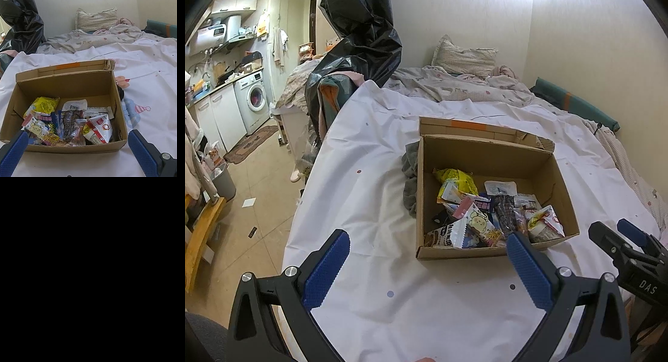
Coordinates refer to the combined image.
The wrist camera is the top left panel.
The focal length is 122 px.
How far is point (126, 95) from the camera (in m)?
0.410
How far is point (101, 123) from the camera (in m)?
0.248
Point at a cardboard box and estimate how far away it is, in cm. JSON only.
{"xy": [73, 86], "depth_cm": 35.0}
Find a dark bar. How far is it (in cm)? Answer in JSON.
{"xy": [70, 122], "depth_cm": 30.3}
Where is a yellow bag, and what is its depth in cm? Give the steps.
Pixel: (47, 104)
Opposite edges: (32, 104), (57, 106)
Apparent size = √((57 − 32)² + (106 − 104)²) = 25 px
Actual size ≈ 7.4 cm
Distance = focal length × actual size / apparent size = 122 × 7.4 / 25 = 36.1 cm
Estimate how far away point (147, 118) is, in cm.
30.6
